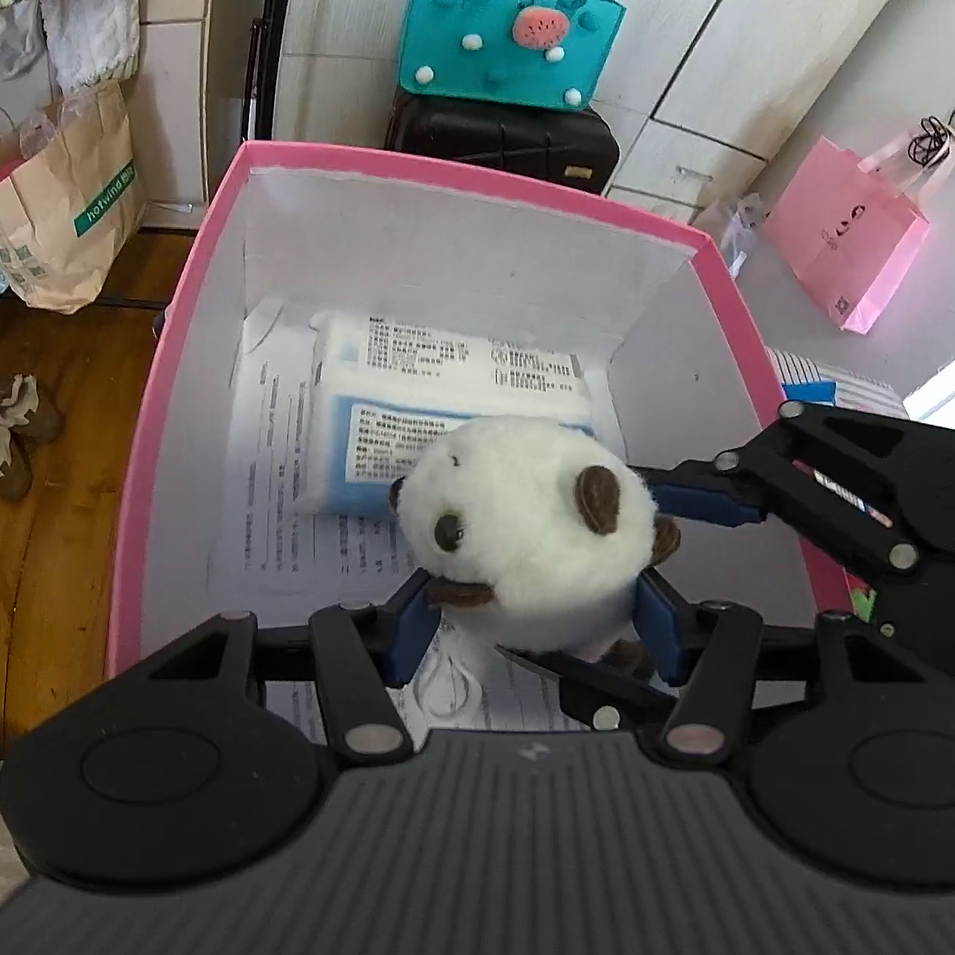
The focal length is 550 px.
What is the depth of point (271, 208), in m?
0.181
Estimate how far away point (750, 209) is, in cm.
108.3
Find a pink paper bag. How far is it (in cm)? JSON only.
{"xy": [848, 230], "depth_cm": 80.4}
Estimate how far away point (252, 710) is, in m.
0.060
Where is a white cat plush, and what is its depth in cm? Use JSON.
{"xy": [534, 532], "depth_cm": 13.1}
